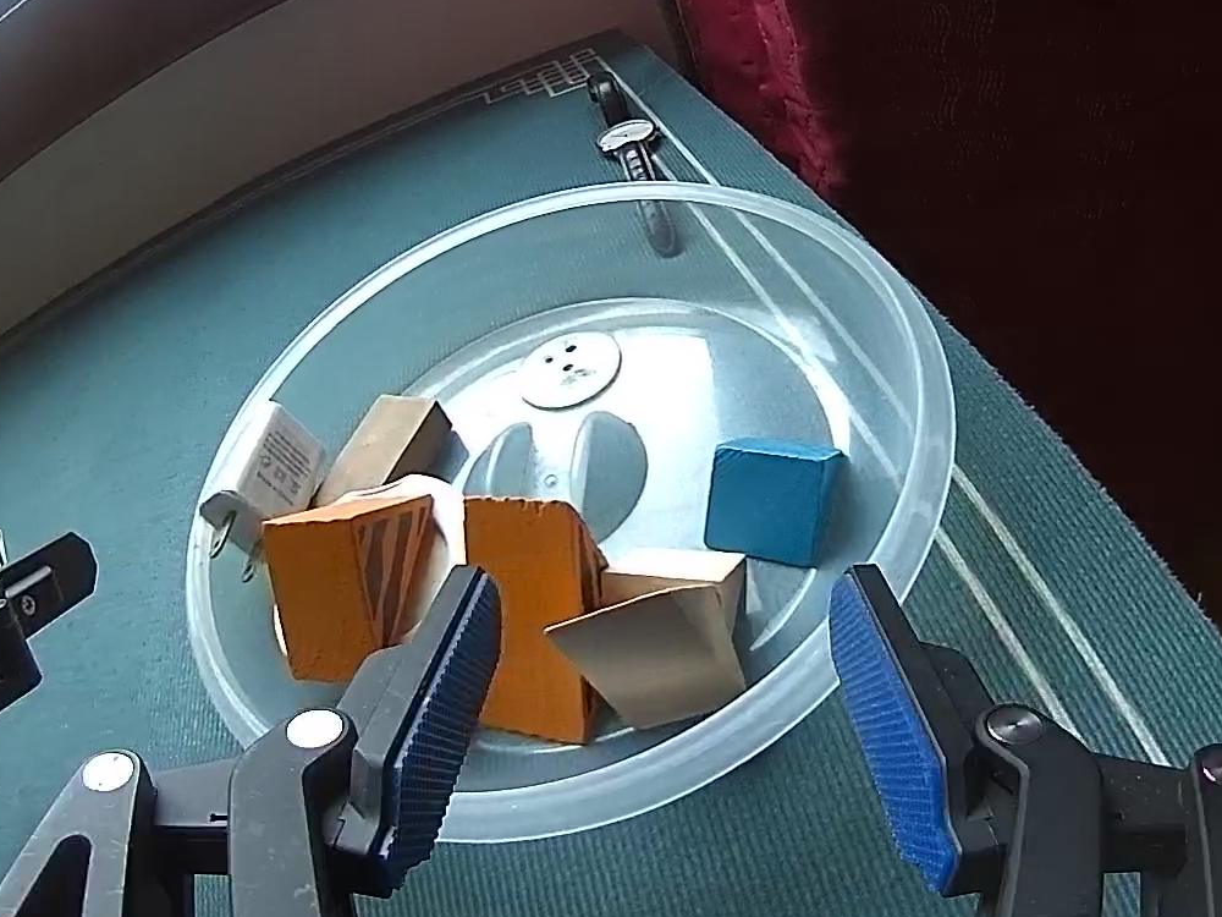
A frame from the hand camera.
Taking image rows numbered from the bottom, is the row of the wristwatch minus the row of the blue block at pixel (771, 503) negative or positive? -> positive
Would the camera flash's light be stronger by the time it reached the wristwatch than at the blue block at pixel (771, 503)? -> no
